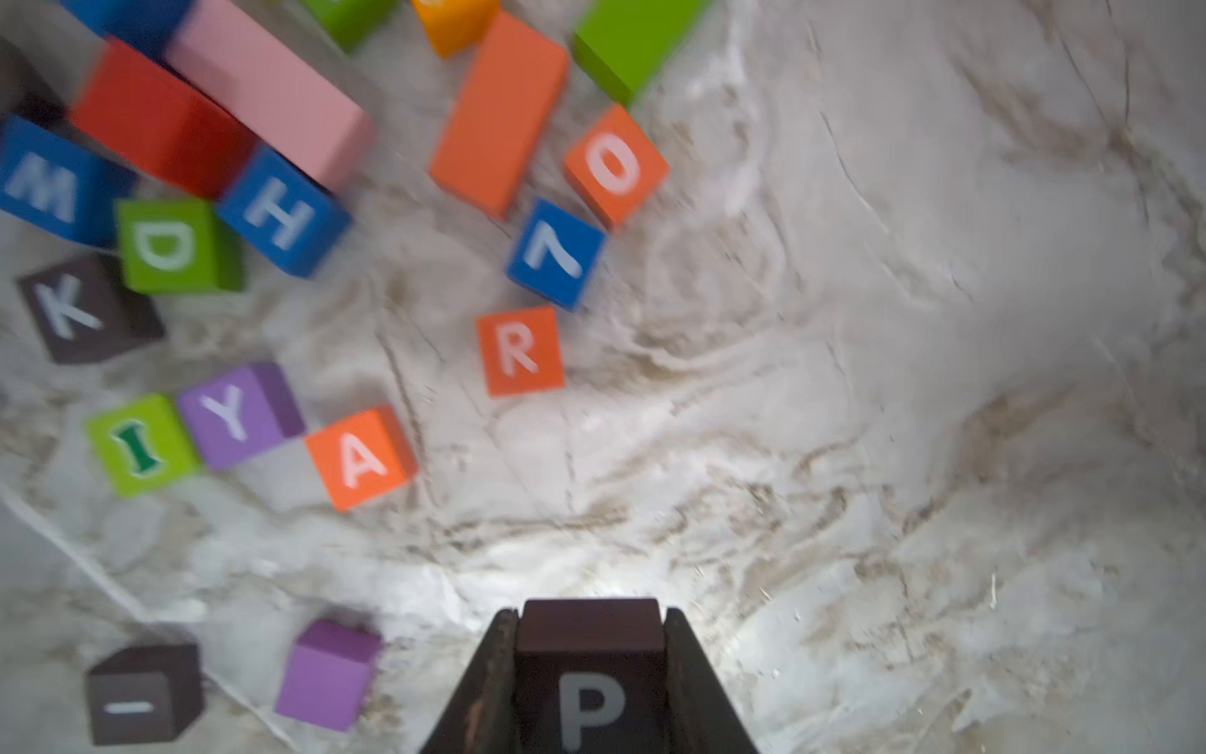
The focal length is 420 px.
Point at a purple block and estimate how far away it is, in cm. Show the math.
Position in the image: (333, 658)
Opposite edges: (288, 663), (369, 687)
Apparent span = sqrt((369 - 288)^2 + (687 - 663)^2) = 84 px
True span ≈ 3.2 cm
Depth = focal length * true span / apparent span = 420 * 3.2 / 84 = 16.0 cm
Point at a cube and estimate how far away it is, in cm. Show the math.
Position in the image: (559, 244)
Opposite edges: (538, 292), (575, 217)
Apparent span = sqrt((575 - 538)^2 + (292 - 217)^2) = 84 px
True span ≈ 2.9 cm
Depth = focal length * true span / apparent span = 420 * 2.9 / 84 = 14.5 cm
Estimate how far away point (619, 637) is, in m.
0.085
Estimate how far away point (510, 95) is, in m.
0.151
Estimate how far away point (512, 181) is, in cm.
15.4
